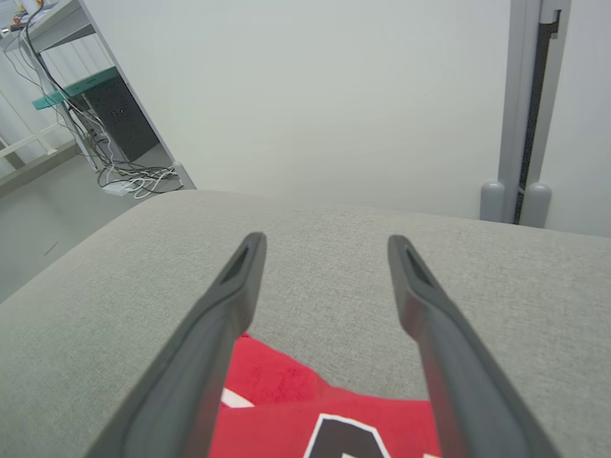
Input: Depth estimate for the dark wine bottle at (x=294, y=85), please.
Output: This photo doesn't show any dark wine bottle.
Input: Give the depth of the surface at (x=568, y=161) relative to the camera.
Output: That's 45 cm.
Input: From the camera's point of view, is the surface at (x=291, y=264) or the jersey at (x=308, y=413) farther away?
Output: The surface at (x=291, y=264) lies farther out.
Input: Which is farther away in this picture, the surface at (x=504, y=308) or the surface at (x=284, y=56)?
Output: Farther: the surface at (x=284, y=56)
